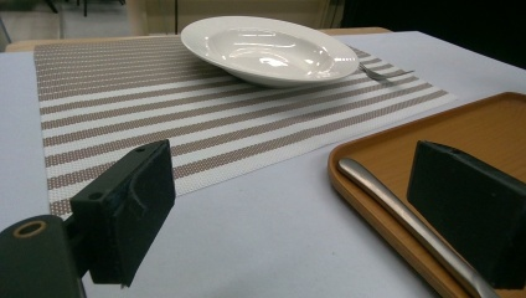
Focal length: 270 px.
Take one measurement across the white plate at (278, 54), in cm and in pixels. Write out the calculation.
Actual size ~ 20.0 cm
Opposite edges: (181, 34), (355, 69)
Size in pixels = sqrt((355 - 181)**2 + (69 - 34)**2) = 177 px
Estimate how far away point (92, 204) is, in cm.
5.6
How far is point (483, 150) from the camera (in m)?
0.26
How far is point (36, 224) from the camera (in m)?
0.06
